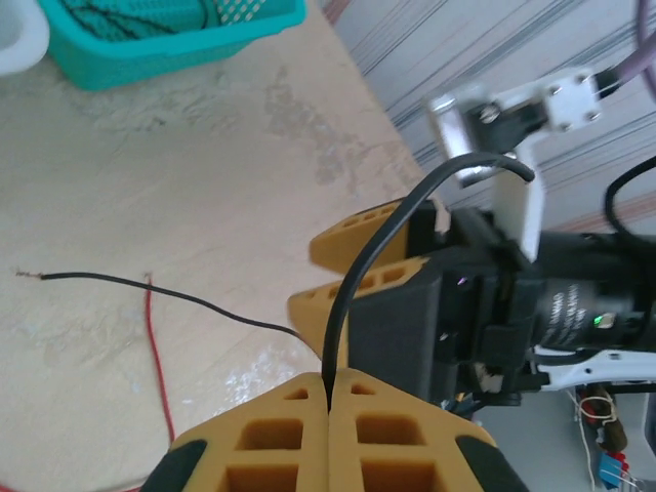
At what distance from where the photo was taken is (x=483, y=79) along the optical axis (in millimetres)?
609

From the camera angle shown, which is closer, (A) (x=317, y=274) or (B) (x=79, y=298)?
(B) (x=79, y=298)

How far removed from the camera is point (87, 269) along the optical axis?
1.053ft

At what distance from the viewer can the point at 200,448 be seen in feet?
0.20

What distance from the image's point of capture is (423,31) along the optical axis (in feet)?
2.05

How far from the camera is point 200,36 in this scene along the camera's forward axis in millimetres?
329

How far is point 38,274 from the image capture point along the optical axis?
30.0 centimetres

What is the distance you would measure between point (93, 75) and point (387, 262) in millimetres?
292

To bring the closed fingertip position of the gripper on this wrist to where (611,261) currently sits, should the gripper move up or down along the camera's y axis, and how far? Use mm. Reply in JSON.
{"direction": "up", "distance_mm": 26}

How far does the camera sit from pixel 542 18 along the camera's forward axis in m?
0.53

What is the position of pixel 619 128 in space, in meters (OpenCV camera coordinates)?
(0.406, -0.158, 0.542)

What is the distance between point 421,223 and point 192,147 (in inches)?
11.19

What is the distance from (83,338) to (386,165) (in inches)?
18.01

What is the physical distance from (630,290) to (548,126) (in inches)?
3.26

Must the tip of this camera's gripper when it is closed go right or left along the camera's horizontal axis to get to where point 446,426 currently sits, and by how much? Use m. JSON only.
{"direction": "right", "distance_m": 0.019}

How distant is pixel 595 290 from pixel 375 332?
0.10 m

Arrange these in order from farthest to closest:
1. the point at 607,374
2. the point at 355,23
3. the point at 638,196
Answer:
the point at 355,23
the point at 638,196
the point at 607,374

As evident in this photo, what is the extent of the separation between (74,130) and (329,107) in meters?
0.33

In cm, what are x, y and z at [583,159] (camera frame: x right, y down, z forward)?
(38.3, -12.4, 58.4)

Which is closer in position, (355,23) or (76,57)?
(76,57)

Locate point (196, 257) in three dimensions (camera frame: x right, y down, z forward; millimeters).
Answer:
(-122, 14, 381)

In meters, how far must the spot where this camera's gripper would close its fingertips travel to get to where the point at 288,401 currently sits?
0.02

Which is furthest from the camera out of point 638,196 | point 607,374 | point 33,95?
point 638,196

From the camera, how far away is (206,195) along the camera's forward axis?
408mm

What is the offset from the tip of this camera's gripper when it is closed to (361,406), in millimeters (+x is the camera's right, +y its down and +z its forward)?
(6, -4, -21)

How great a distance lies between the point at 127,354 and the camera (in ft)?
1.05
